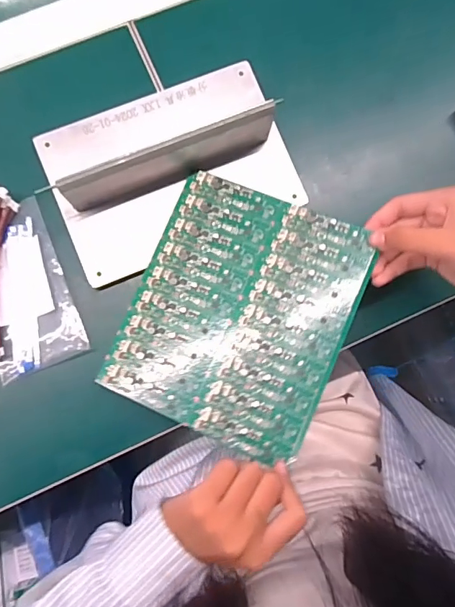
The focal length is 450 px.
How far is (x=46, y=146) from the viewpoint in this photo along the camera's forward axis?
38.6 cm

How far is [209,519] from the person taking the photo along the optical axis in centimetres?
29.9

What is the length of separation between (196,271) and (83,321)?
103 mm

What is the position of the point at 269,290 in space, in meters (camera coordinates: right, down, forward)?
(0.034, -0.010, 0.360)

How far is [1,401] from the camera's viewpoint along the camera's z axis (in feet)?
1.235

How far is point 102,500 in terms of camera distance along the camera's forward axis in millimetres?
621

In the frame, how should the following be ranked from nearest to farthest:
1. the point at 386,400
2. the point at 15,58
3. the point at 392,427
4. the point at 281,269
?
1. the point at 281,269
2. the point at 15,58
3. the point at 392,427
4. the point at 386,400

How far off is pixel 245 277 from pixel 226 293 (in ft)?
0.068

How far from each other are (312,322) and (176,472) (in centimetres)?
24.9

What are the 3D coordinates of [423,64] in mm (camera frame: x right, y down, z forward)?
(186, -226, 427)

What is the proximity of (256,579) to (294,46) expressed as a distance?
1.520 feet

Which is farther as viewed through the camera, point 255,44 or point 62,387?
point 255,44

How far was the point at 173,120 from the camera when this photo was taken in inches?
15.53

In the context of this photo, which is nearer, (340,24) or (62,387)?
(62,387)

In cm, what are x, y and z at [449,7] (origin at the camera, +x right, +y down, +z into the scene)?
(21.0, -27.9, 42.5)

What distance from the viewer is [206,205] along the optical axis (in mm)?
380

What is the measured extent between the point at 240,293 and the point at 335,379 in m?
0.240

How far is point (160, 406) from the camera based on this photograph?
363 millimetres

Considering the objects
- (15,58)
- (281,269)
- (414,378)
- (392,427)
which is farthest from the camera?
(414,378)

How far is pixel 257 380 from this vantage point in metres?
0.353

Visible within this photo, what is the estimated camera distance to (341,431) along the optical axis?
514 millimetres

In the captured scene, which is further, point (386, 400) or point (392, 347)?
point (392, 347)

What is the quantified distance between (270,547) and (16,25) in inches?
18.90
